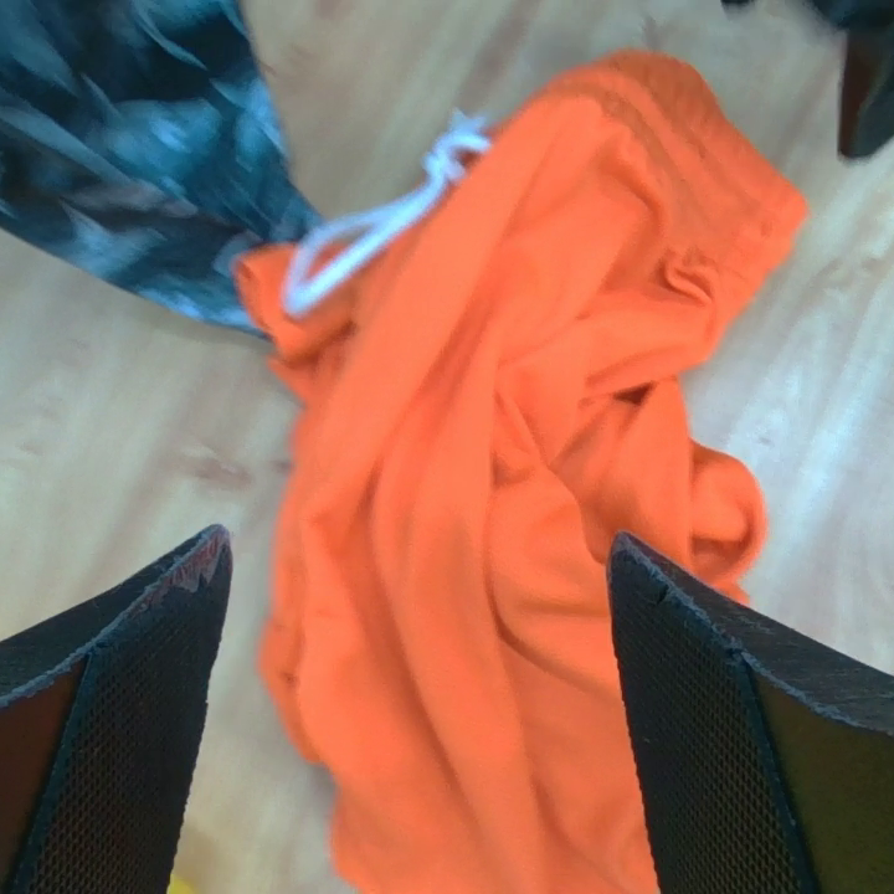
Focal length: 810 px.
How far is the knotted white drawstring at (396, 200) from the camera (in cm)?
32.3
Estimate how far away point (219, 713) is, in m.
0.34
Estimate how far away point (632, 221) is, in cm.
29.0
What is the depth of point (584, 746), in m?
0.28
